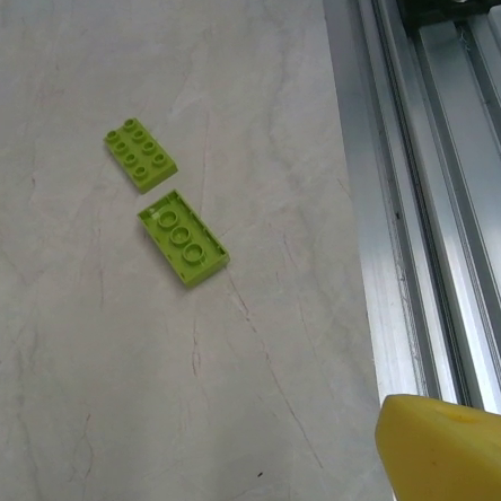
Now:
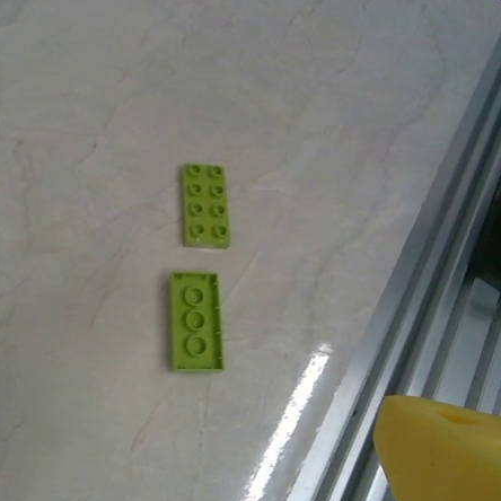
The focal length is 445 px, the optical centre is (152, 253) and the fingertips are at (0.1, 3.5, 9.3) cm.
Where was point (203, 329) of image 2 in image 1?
[191, 236]
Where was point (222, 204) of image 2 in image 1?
[149, 141]
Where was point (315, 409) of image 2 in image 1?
[341, 230]
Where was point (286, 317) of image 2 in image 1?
[263, 181]
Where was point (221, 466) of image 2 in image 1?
[285, 334]
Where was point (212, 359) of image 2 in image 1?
[215, 253]
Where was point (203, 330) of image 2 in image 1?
[192, 237]
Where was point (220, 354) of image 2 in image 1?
[217, 244]
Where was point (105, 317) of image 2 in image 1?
[110, 289]
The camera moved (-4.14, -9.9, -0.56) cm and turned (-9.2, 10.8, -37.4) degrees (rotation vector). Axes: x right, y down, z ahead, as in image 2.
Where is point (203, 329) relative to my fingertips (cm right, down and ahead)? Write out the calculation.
Same point in image 1: (191, 236)
Lens distortion: small
Without the rotation = (191, 236) rotated by (9.2, -10.8, 37.4) degrees = (138, 169)
Disparity in y = 169 − 329 = -160 px
Pixels from centre = 169 − 253 = -84 px
Depth = (focal length × move down − pixels from centre × move ahead) / disparity = (445 × (-9.9) − (-84) × (-0.56)) / (-160) = (-4405.5 − 47.04) / (-160) = -4452.54 / (-160) = 27.8 cm
Right of the camera = (x − centre x) × depth / focal length = (203 − 152) × 27.8 / 445 = 3.2 cm
Down from the camera = (y − centre y) × depth / focal length = (329 − 253) × 27.8 / 445 = 4.7 cm
Offset = (right, down, depth) − fingertips = (3.2, 4.7, 27.8) − (0.1, 3.5, 9.3) = (3.1, 1.2, 18.5) cm
Between the fingers? no
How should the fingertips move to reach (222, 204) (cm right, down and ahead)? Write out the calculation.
Same point in image 1: (149, 141)
Lens distortion: small
Without the rotation = (149, 141) rotated by (9.2, -10.8, 37.4) degrees = (164, 61)
Disparity in y = 61 − 204 = -143 px
Pixels from centre = 61 − 253 = -192 px
Depth = (focal length × move down − pixels from centre × move ahead) / disparity = (445 × (-9.9) − (-192) × (-0.56)) / (-143) = (-4405.5 − 107.52) / (-143) = -4513.02 / (-143) = 31.6 cm
Right of the camera = (x − centre x) × depth / focal length = (222 − 152) × 31.6 / 445 = 5.0 cm
Down from the camera = (y − centre y) × depth / focal length = (204 − 253) × 31.6 / 445 = -3.5 cm
Offset = (right, down, depth) − fingertips = (5.0, -3.5, 31.6) − (0.1, 3.5, 9.3) = (4.9, -7.0, 22.3) cm
Between the fingers? no
